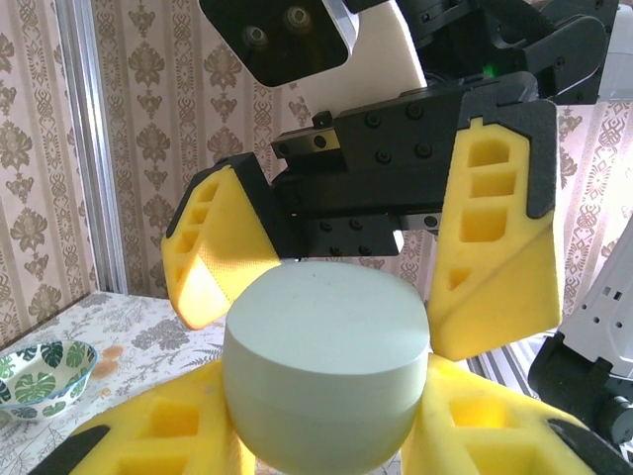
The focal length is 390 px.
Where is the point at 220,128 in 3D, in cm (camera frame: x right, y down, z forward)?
(-17.9, -19.7, 68.8)

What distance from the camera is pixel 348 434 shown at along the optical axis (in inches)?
2.47

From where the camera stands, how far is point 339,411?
0.200 feet

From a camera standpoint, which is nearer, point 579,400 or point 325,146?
point 325,146

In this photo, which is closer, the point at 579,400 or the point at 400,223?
the point at 400,223

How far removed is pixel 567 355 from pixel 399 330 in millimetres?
404

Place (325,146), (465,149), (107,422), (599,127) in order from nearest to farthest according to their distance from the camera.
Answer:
(107,422) → (465,149) → (325,146) → (599,127)

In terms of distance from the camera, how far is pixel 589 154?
611 mm

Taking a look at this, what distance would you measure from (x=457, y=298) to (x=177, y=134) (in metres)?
0.714

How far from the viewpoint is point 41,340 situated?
60.3 cm

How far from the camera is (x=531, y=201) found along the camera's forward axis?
88 millimetres

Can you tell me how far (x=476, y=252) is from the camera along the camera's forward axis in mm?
88

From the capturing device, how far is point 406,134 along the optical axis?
0.464ft

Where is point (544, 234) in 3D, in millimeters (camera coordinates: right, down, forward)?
(49, -1, 83)

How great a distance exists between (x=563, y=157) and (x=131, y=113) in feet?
2.473

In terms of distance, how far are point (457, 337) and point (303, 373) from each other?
43 millimetres

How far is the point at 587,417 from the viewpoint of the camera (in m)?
0.356

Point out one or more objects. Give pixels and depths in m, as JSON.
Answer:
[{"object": "pale green charging case", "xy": [326, 371], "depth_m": 0.059}]
